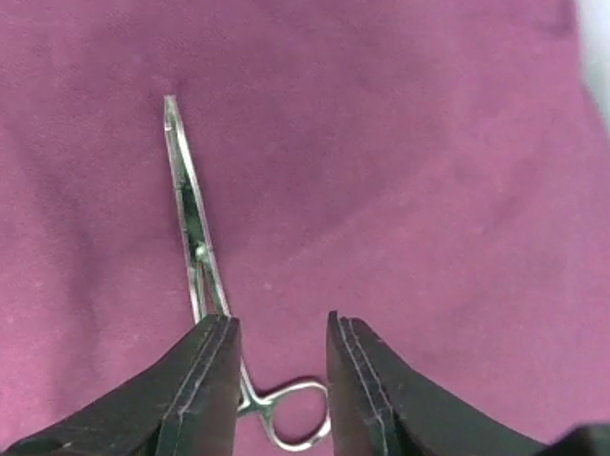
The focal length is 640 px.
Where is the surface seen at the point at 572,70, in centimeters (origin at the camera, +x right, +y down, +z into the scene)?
(8.0, -4.8, 19.4)

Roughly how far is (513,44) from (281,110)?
0.241 feet

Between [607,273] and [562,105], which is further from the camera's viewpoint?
[607,273]

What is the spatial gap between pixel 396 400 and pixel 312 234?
8.6 centimetres

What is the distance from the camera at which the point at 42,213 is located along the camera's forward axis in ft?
0.459

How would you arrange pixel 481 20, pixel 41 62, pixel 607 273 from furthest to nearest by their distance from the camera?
pixel 607 273, pixel 481 20, pixel 41 62

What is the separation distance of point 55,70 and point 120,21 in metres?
0.017

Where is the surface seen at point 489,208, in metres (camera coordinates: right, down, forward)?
(0.056, -0.006, 0.193)

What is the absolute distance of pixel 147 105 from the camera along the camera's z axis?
0.139m

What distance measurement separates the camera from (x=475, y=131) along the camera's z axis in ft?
0.590

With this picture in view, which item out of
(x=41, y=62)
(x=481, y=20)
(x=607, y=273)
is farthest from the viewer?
(x=607, y=273)

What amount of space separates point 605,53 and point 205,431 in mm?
177

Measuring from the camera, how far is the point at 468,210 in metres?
0.190

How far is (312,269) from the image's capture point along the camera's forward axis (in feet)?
0.579

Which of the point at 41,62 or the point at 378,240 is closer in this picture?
the point at 41,62

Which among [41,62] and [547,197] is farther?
[547,197]

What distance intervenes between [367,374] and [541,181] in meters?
0.123

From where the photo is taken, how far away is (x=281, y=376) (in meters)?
0.188

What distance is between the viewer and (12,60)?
12.4 cm

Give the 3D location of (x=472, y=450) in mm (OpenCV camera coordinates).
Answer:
(18, 25, 70)

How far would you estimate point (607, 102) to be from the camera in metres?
0.212

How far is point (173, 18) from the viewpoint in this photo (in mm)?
134

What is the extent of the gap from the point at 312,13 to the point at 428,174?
58mm
